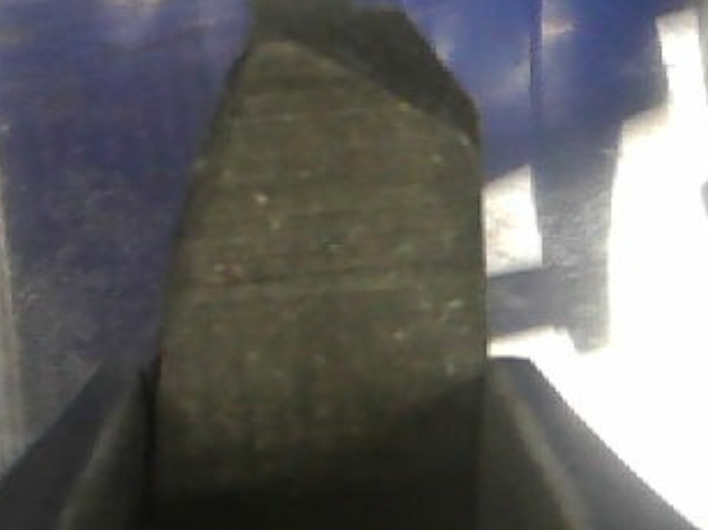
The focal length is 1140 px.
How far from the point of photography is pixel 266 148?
4.36 inches

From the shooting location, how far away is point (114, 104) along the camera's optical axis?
19.38 inches

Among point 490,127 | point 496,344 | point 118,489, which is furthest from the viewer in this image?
point 490,127

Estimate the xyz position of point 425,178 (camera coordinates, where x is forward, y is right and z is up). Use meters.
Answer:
(0.113, 0.007, 0.009)

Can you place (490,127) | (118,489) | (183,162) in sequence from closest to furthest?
(118,489) < (183,162) < (490,127)

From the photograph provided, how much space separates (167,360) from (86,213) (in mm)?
346

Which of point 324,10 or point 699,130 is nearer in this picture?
point 324,10

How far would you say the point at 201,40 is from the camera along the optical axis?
0.53 m

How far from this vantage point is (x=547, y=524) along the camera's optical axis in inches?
3.59

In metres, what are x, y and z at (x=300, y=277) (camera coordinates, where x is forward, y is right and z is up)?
(0.111, -0.005, -0.001)

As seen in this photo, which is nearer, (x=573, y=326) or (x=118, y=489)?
(x=118, y=489)

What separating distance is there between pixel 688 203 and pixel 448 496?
1.311ft

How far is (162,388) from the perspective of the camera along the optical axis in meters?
0.11

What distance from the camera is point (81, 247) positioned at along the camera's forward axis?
1.419 ft

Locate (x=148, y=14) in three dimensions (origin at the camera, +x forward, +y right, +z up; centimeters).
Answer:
(54.1, -9.9, 12.1)

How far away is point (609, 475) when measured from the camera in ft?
0.31

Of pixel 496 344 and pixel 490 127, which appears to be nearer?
pixel 496 344

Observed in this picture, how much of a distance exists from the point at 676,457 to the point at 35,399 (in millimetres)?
217

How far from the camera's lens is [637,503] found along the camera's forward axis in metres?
0.09

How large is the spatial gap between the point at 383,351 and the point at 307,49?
0.03m

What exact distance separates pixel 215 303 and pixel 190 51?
1.416 feet

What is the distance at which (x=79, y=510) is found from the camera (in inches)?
3.64
